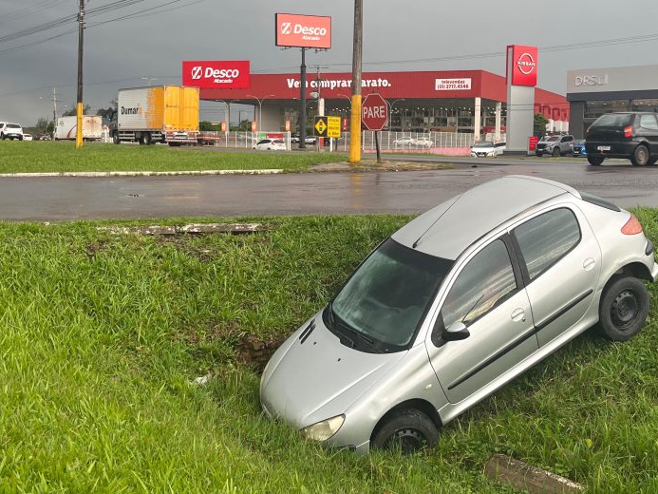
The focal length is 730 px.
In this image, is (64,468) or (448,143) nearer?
(64,468)

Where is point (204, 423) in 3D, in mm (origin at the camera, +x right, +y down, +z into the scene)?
(-882, 1249, 5315)

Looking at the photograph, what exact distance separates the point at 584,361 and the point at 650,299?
3.73 ft

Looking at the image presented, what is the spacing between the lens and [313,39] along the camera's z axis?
6722 cm

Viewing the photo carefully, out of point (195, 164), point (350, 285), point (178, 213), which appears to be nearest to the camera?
point (350, 285)

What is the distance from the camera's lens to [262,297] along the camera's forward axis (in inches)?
322

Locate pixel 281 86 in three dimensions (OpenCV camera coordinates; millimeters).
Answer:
(-4488, -15237, 68814)

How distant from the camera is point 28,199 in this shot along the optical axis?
14211 millimetres

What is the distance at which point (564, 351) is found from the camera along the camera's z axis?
6574 mm

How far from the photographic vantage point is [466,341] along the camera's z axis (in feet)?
18.8

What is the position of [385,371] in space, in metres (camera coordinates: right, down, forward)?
(0.42, 0.93, 5.51)

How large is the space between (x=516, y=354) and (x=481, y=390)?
1.36 feet

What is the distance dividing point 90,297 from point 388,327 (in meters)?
3.28

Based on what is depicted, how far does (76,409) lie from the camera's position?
437 cm

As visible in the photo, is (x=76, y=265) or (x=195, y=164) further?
(x=195, y=164)

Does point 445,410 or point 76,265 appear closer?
point 445,410

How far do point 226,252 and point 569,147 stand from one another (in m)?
43.1

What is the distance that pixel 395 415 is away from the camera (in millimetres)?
5578

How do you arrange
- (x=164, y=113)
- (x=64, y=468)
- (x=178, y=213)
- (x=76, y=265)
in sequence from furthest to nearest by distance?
1. (x=164, y=113)
2. (x=178, y=213)
3. (x=76, y=265)
4. (x=64, y=468)

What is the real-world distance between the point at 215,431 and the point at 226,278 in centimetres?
340

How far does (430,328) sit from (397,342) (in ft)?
0.93

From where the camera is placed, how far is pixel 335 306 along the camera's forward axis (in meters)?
6.62

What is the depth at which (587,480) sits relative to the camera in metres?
4.92
